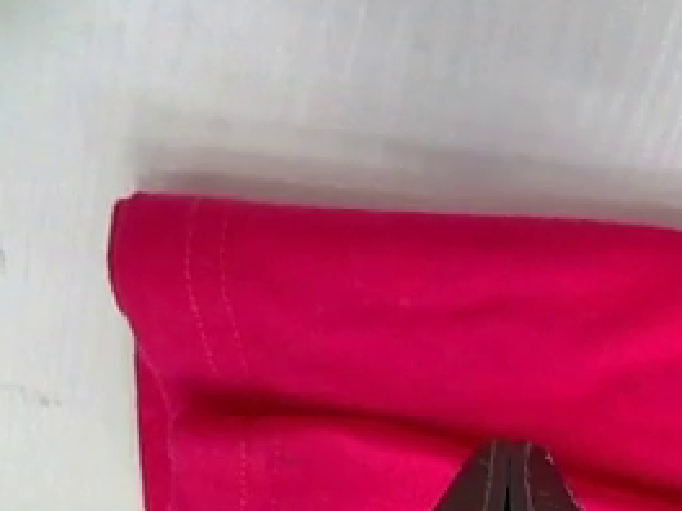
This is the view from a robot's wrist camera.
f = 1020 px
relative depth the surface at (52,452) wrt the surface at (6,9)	3.3 centimeters
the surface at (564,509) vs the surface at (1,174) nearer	the surface at (564,509)
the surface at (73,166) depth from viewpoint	21.7 centimeters
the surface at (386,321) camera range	19.5 centimeters
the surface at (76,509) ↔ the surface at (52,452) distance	1.5 centimeters
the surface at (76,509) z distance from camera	24.8 centimeters
